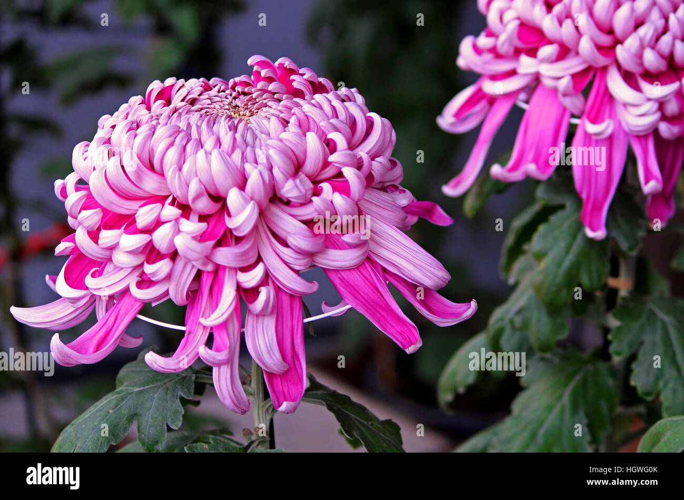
distance camera the magenta petal located at [612, 168]
Round it. Say it as you would aloud.
=> Thirty-nine centimetres
Guess how far the pink chrysanthemum flower located at [241, 226] is from the lens. Round it. Say it as you would aloud.
=> Thirty centimetres
What's the camera depth reading for the flower stem located at [262, 410]? Round it. Say it as you would aloud.
=> Thirty-five centimetres
How far away does the white support wire located at [182, 329] sit from the point where this was shot? Round it. Say it as you would aloud.
=> Thirty-two centimetres
The spot at [283, 340] and the spot at [682, 99]: which of them is farther from the lens?
=> The spot at [682, 99]
